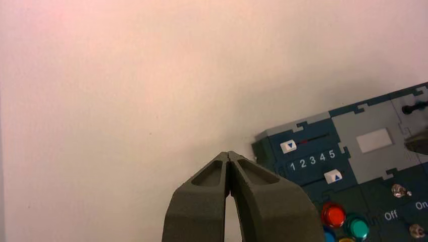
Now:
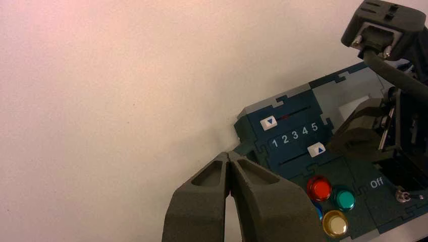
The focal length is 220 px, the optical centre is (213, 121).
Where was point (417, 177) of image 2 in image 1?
out of view
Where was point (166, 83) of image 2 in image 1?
[190, 98]
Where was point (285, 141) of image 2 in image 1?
[303, 166]
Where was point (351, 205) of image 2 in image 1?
[364, 235]
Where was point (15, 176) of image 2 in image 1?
[40, 173]
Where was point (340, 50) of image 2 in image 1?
[359, 81]
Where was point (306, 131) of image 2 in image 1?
[323, 158]
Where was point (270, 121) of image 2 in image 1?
[290, 145]
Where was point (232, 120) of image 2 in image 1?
[250, 139]
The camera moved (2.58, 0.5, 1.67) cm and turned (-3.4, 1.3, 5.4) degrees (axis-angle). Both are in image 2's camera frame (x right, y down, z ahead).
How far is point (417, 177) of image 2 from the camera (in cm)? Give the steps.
Match in image 1: out of view, so can't triangulate
Estimated depth ≈ 16.7 cm
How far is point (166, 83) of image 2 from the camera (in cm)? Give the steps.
Match in image 1: (190, 98)
Lens distortion: small
With the camera's turn undone = (190, 98) rotated by (3.4, -1.3, -5.4) degrees = (182, 87)
Parallax in x = 182 − 166 = 16 px
Pixels from centre = 182 − 213 = -31 px
Depth = (focal length × move right − pixels from centre × move ahead) ÷ parallax = (220 × 2.58 − (-31) × 1.67) ÷ 16 = (567.6 − (-51.77)) ÷ 16 = 619.37 ÷ 16 = 38.7 cm
